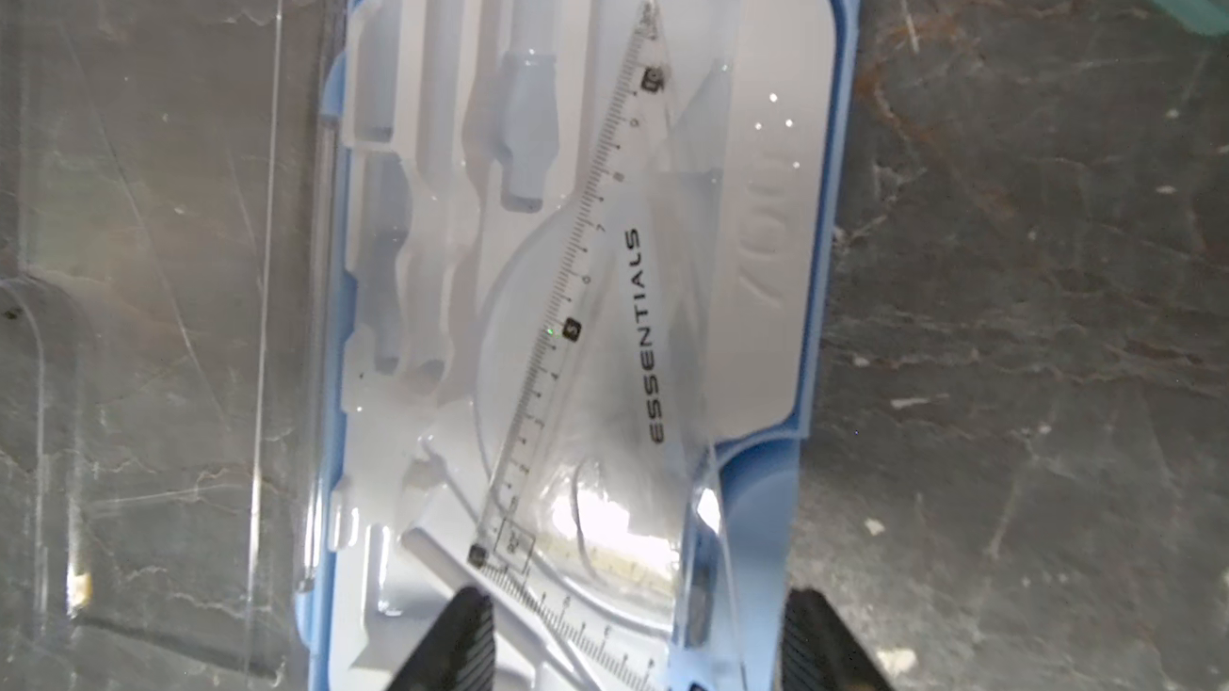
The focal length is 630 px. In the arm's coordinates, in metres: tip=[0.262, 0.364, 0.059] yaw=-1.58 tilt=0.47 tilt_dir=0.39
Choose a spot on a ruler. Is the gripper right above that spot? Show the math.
Ruler: pixel (651, 648)
Spot straight below the gripper: (678, 529)
Gap right in the picture ~ -0.006 m
Gap up in the picture ~ -0.024 m
Picture right, in the arm's axes = (cos(yaw), sin(yaw)) = (cos(-1.58), sin(-1.58)) = (-0.009, -1.000)
Picture up, in the arm's axes = (-sin(yaw), cos(yaw)) = (1.000, -0.009)
Move = gap right * picture right + gap up * picture up = -0.006 * (-0.009, -1.000) + (-0.024) * (1.000, -0.009) = (-0.024, 0.006) m
New position = tip + move = (0.262, 0.364) + (-0.024, 0.006) = (0.238, 0.370) m
Distance to move = sqrt((-0.024)**2 + 0.006**2) = 0.025 m
Lined up (within 0.02 m)? 0.025 >= 0.02, so no
